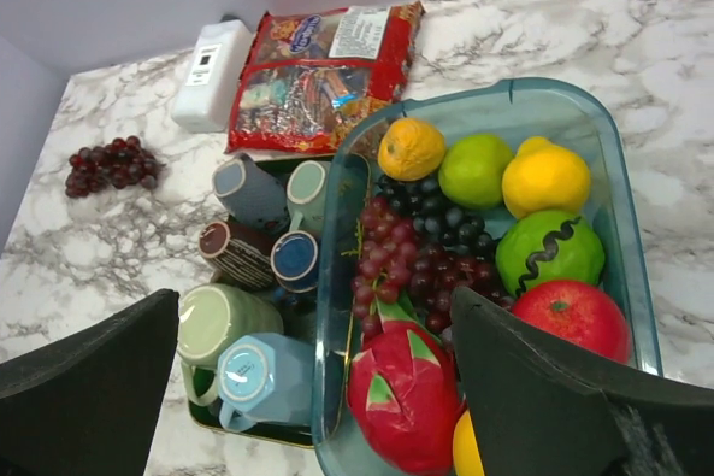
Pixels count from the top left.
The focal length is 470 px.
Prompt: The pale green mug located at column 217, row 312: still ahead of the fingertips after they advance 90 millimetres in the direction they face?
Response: yes

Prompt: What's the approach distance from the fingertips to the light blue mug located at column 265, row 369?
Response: 84 millimetres

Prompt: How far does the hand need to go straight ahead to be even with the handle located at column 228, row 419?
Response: 71 millimetres

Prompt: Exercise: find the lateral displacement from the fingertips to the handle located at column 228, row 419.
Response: 89 millimetres to the left

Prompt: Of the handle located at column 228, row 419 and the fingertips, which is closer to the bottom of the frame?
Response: the handle located at column 228, row 419

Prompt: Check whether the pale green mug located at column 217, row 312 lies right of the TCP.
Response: no

